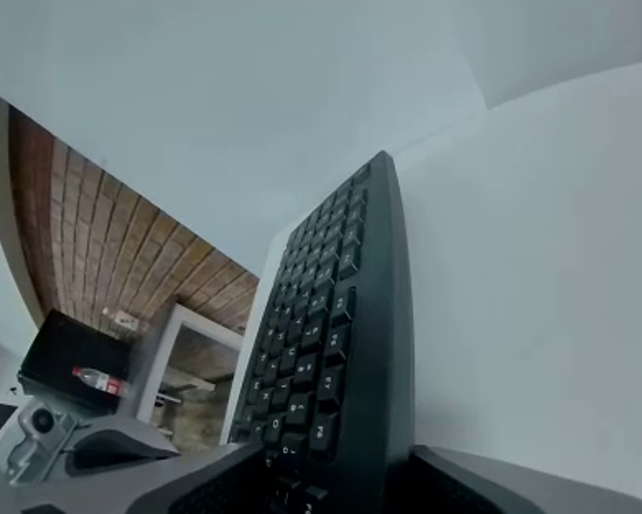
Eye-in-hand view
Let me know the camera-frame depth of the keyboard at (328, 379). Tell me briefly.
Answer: 3.9 inches from the camera.
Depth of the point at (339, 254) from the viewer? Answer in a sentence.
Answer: Its depth is about 5.8 inches.
